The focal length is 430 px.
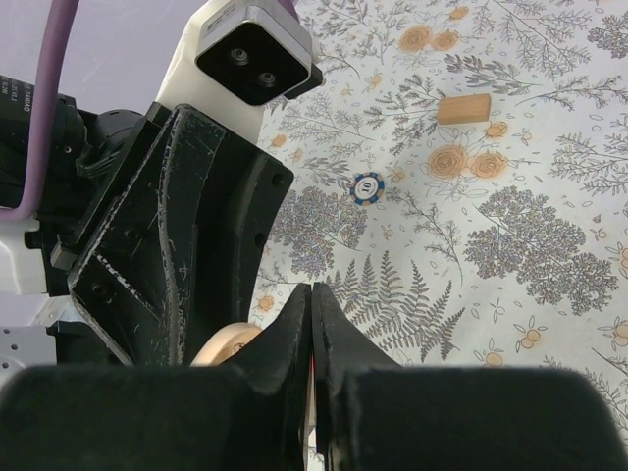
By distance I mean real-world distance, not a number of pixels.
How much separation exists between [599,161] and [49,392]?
42.9cm

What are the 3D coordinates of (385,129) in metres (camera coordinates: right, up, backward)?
(0.082, 0.122, -0.489)

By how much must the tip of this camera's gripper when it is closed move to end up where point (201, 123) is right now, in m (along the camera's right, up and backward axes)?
(-0.047, 0.068, -0.032)

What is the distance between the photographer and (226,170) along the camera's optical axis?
0.208 meters

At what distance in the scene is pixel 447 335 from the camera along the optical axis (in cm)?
37.4

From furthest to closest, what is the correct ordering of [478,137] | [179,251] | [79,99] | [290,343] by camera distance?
[79,99] > [478,137] > [179,251] > [290,343]

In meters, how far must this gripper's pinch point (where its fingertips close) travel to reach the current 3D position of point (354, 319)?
0.284

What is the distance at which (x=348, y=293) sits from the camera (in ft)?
1.434

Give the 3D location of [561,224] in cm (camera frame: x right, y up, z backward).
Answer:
(21.1, 1.0, -35.9)

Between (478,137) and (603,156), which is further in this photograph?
(478,137)

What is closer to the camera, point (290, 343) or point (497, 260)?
point (290, 343)

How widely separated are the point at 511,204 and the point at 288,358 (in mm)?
360

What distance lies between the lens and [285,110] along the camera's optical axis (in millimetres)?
588

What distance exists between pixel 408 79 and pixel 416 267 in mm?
230

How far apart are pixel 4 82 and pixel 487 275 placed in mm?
369

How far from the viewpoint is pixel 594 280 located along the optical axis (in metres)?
0.332

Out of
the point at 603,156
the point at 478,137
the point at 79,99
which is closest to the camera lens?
the point at 603,156

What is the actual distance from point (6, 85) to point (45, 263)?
0.110m

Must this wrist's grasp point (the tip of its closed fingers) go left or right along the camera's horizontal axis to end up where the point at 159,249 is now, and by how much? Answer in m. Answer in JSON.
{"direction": "left", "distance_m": 0.066}

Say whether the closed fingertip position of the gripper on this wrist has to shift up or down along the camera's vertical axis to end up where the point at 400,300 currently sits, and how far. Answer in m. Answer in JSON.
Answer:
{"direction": "down", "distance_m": 0.043}

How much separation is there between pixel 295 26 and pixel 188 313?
5.37 inches

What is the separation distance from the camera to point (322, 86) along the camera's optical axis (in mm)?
568

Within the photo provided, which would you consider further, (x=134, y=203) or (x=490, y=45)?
(x=490, y=45)

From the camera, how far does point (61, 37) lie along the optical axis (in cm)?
14.7

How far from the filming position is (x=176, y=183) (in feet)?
0.578

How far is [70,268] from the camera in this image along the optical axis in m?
0.193

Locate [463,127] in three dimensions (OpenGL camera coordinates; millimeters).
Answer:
(155, 112, -439)
